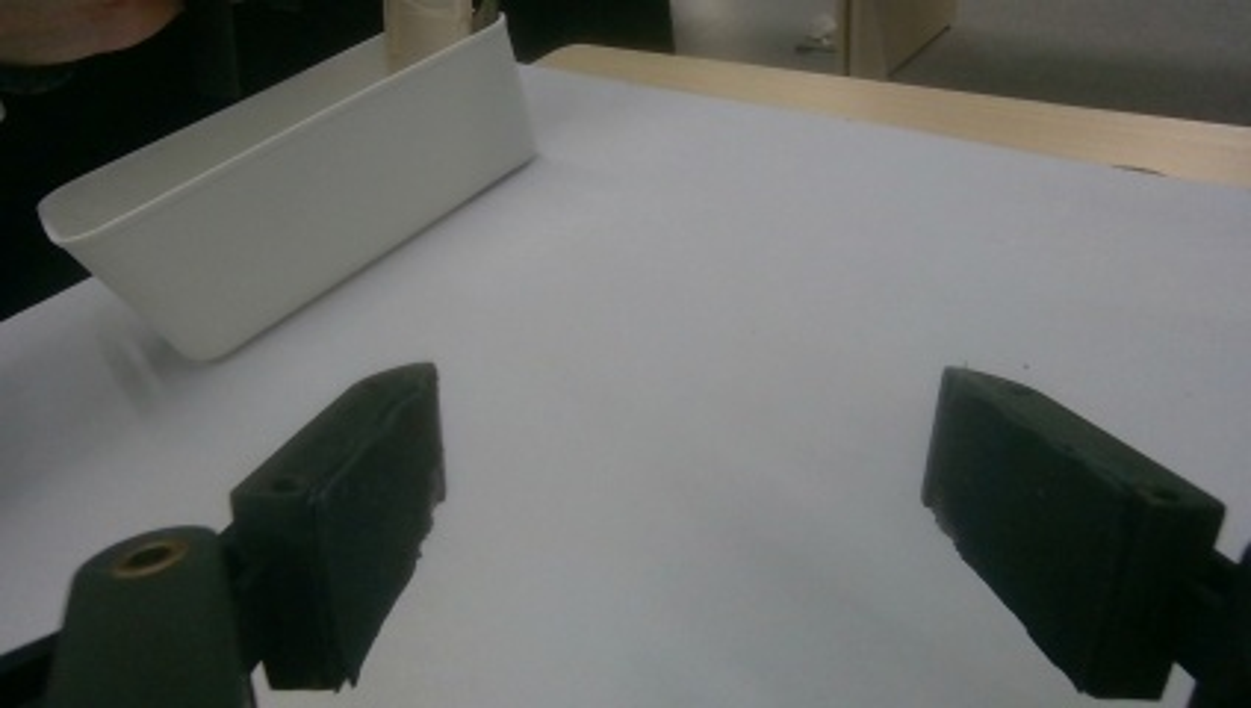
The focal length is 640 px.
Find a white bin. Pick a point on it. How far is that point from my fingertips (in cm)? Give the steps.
Where the fingertips would meet: pixel (674, 391), depth: about 11.2 cm
White bin: pixel (293, 175), depth: about 35.0 cm
Ahead = object depth - fingertip depth = 35.0 - 11.2 = 23.8 cm
Right of the fingertips: about -19.0 cm
Down from the fingertips: about -10.5 cm
Total distance = sqrt(ahead^2 + right^2 + down^2) = sqrt(23.8^2 + (-19.0)^2 + (-10.5)^2) = 32.2 cm
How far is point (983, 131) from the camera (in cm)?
40.1
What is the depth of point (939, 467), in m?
0.09
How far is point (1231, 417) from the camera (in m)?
0.21
